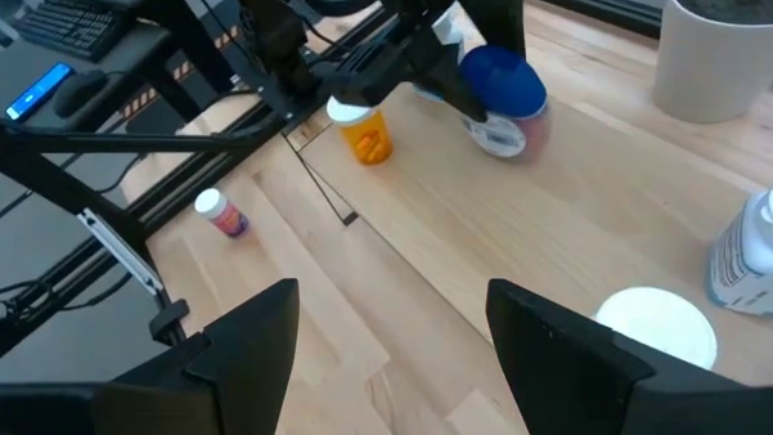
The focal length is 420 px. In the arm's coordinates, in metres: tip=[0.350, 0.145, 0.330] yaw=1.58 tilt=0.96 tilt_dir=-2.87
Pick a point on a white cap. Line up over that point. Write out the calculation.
White cap: at (642, 312)
Going straight down, the gripper lands at: (499, 426)
Gap right in the image ≈ 0.082 m
Gap up in the image ≈ 0.020 m
Image right, in the arm's axes = (cos(yaw), sin(yaw)) = (cos(1.58), sin(1.58)) = (-0.009, 1.000)
Image up, in the arm's axes = (-sin(yaw), cos(yaw)) = (-1.000, -0.009)
Move = gap right × image right + gap up × image up = 0.082 × (-0.009, 1.000) + 0.020 × (-1.000, -0.009) = (-0.021, 0.082) m
New position = tip + move = (0.350, 0.145) + (-0.021, 0.082) = (0.329, 0.227) m
Distance to move = √((-0.021)² + 0.082²) = 0.085 m
Lined up before moving (within 0.02 m)? 0.085 ≥ 0.02, so no
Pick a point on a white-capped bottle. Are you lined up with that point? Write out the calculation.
White-capped bottle: at (740, 270)
Going straight down, the gripper lands at: (499, 426)
Gap right in the image ≈ 0.147 m
Gap up in the image ≈ 0.053 m
Image right, in the arm's axes = (cos(yaw), sin(yaw)) = (cos(1.58), sin(1.58)) = (-0.009, 1.000)
Image up, in the arm's axes = (-sin(yaw), cos(yaw)) = (-1.000, -0.009)
Move = gap right × image right + gap up × image up = 0.147 × (-0.009, 1.000) + 0.053 × (-1.000, -0.009) = (-0.054, 0.147) m
New position = tip + move = (0.350, 0.145) + (-0.054, 0.147) = (0.296, 0.292) m
Distance to move = √((-0.054)² + 0.147²) = 0.157 m
Lined up (within 0.02 m)? 0.157 ≥ 0.02, so no
